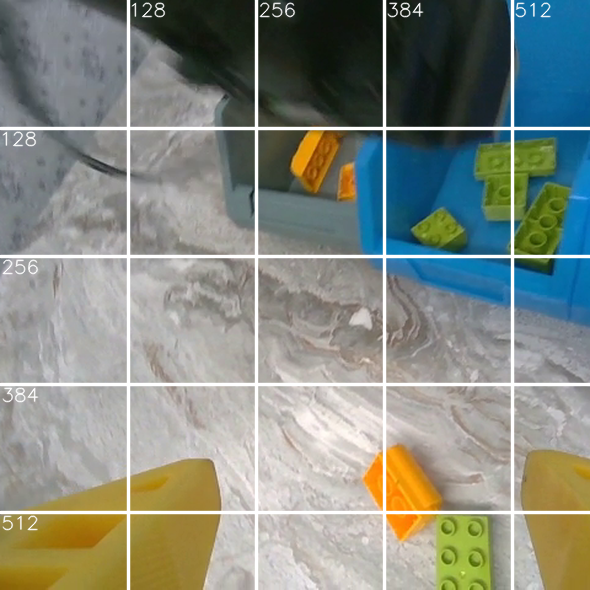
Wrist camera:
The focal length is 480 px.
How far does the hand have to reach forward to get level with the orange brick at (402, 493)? 14.9 centimetres.
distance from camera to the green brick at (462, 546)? 28.3 centimetres.
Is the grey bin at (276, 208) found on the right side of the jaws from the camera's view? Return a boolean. False
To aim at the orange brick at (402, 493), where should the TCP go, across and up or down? 2.3 centimetres right, 16.9 centimetres down.
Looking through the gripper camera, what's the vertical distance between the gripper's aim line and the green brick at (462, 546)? 18.3 centimetres down.
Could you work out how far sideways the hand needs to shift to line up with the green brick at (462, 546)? 5.8 centimetres right.
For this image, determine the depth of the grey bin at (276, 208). 41.6 centimetres.
